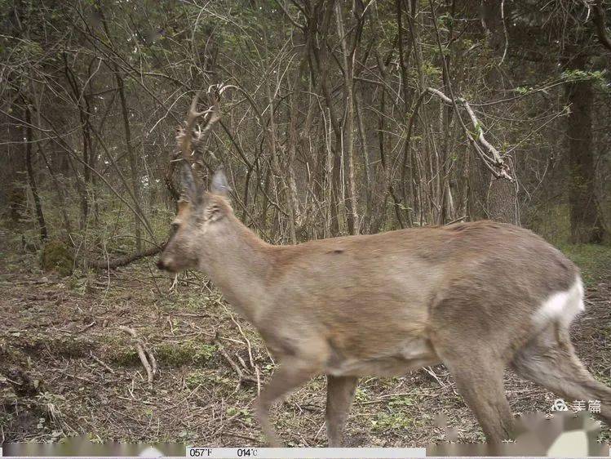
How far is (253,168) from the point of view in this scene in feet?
29.7

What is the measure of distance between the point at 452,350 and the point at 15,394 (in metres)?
3.89

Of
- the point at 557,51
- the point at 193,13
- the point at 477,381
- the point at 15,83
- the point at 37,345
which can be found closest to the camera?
the point at 477,381

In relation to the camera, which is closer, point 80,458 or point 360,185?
point 80,458

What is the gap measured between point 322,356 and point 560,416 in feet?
7.43

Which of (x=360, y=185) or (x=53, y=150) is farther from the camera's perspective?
(x=53, y=150)

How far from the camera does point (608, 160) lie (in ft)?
63.9

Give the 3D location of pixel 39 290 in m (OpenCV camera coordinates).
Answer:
(-4.25, 0.97, 9.57)

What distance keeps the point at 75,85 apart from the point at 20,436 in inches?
298

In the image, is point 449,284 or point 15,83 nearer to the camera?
point 449,284

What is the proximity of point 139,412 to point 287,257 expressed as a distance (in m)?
2.61

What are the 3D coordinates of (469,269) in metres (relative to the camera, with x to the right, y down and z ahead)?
(1.13, 0.28, 4.13)

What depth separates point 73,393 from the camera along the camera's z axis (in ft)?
19.8

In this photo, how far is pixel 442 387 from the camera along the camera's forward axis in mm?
6534

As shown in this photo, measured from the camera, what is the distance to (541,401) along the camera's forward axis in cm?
587

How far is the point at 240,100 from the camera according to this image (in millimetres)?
9094

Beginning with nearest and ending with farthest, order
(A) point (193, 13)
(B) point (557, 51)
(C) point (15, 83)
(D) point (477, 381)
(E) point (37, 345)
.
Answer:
(D) point (477, 381)
(E) point (37, 345)
(A) point (193, 13)
(C) point (15, 83)
(B) point (557, 51)

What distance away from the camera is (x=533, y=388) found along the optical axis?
620 centimetres

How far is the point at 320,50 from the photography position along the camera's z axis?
26.2ft

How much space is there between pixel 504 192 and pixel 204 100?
5.56 metres

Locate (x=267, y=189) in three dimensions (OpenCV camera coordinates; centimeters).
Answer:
(-57, -59, 895)

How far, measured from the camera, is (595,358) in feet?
21.6

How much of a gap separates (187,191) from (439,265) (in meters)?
2.07
